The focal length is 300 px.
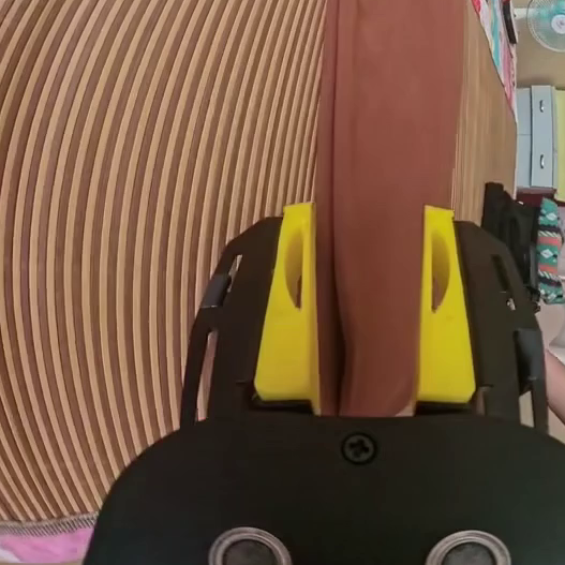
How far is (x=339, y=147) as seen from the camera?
8.94 inches

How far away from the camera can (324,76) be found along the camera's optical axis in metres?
0.196

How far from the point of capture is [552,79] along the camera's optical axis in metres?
1.258

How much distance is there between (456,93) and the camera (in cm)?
38.5

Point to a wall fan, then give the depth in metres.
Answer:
[559, 20], 0.553 metres

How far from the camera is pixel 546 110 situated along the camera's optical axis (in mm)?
1374

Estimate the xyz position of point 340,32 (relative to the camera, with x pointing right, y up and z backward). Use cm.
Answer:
(3.5, 20.4, -19.0)

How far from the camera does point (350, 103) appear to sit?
222 millimetres

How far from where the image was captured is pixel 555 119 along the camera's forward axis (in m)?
1.349

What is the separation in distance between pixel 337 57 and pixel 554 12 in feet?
4.832

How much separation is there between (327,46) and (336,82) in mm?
31

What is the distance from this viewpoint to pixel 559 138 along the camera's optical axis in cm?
141.9

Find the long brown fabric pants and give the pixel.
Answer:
(390, 97)

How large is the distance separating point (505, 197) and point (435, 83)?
22.23 inches

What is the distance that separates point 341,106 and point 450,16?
39.6 centimetres

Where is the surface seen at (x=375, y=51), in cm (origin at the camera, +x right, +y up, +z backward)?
(7.8, 22.1, -22.3)

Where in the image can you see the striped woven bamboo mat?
(101,117)
